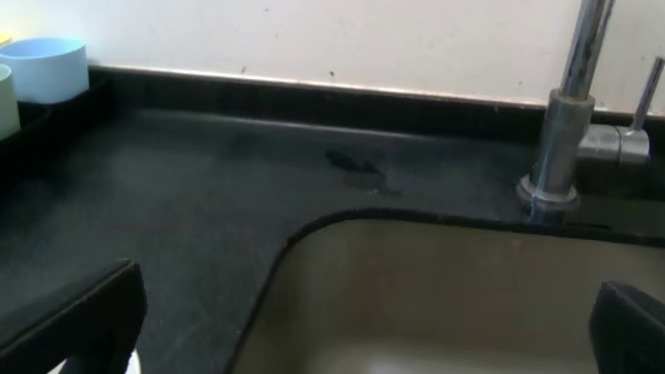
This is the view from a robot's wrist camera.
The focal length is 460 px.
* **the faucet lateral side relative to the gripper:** Right
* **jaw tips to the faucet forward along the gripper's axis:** 27.0 cm
